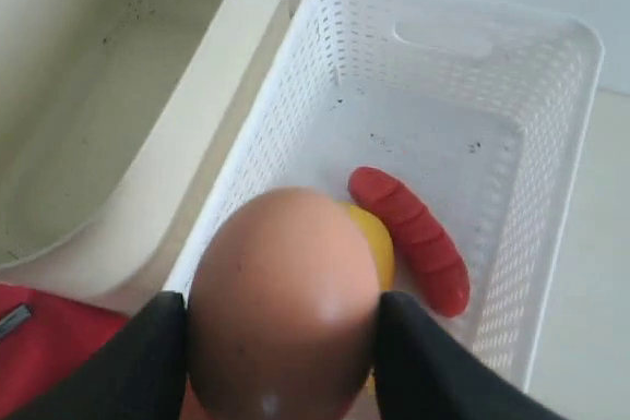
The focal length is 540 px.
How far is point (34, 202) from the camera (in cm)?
35.7
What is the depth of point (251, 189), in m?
0.29
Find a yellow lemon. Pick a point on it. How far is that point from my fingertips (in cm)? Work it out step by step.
Where the fingertips would meet: at (285, 331), depth: about 12.0 cm
Yellow lemon: at (376, 229), depth: about 27.6 cm
Forward = object depth - fingertip depth = 27.6 - 12.0 = 15.6 cm
Right of the fingertips: about 4.9 cm
Down from the fingertips: about -0.9 cm
Distance = sqrt(forward^2 + right^2 + down^2) = sqrt(15.6^2 + 4.9^2 + (-0.9)^2) = 16.4 cm
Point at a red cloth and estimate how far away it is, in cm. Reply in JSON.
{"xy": [66, 331], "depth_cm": 31.6}
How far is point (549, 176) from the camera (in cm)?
24.9
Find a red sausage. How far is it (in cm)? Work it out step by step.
Pixel: (427, 247)
Edges: (366, 167), (465, 308)
Size in the image = sqrt((465 - 366)^2 + (308 - 167)^2) = 172 px
Real size: about 9.3 cm
Distance from the camera = focal length * real size / size in the image = 540 * 9.3 / 172 = 29.2 cm
